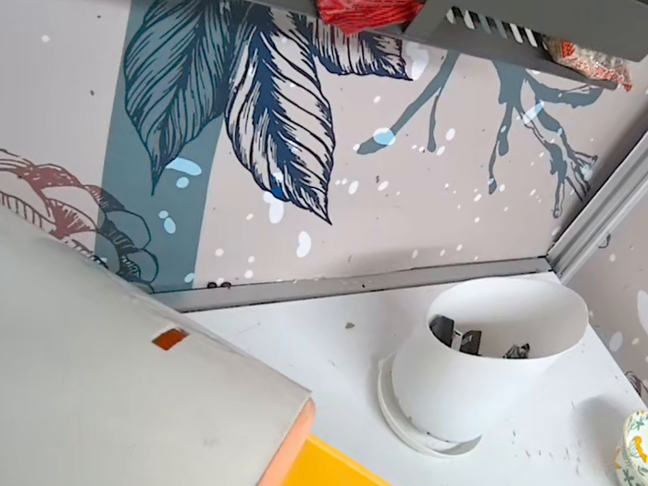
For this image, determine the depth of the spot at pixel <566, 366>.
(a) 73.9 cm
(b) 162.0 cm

a

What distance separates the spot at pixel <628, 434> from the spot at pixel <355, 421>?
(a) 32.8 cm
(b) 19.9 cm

a

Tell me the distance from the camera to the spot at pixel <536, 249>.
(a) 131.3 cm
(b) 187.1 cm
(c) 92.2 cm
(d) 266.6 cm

c

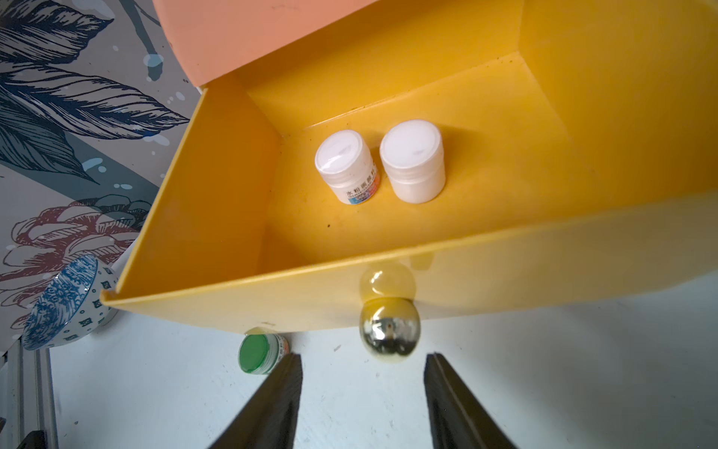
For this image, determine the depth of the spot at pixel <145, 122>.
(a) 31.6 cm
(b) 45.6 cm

b

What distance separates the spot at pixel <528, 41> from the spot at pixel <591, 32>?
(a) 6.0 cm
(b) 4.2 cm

a

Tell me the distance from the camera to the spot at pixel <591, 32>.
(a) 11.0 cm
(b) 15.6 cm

a

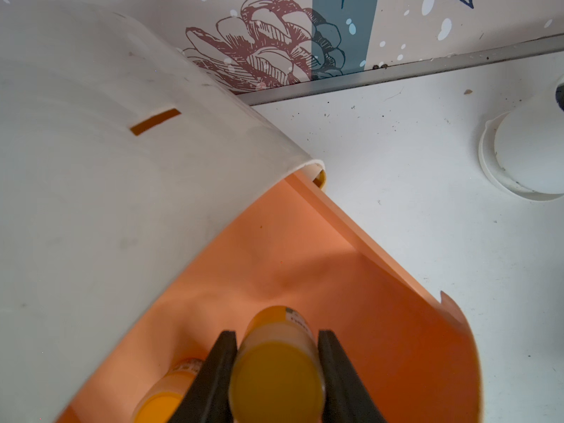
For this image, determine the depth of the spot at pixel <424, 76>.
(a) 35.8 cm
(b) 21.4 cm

a

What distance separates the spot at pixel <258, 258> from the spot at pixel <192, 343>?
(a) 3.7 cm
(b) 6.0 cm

b

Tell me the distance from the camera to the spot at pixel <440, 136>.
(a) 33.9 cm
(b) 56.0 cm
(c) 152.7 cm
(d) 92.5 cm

a

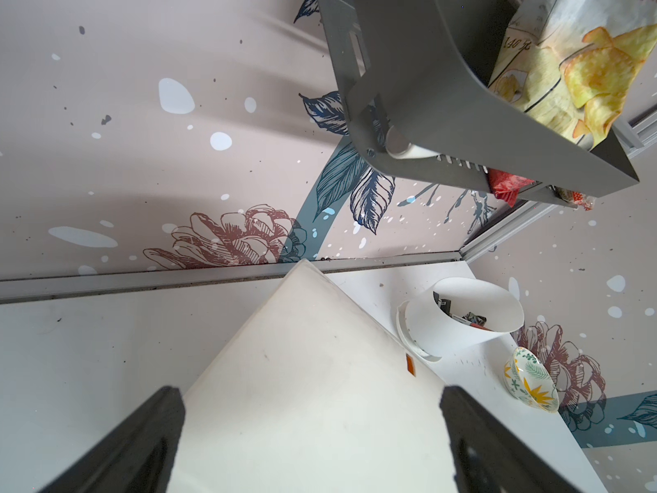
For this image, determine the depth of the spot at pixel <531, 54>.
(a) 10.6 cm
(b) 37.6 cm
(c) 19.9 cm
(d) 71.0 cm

c

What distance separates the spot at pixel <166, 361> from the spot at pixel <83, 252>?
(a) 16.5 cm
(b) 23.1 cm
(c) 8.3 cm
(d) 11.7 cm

a

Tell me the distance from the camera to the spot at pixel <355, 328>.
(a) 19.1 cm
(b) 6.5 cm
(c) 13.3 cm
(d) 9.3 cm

a

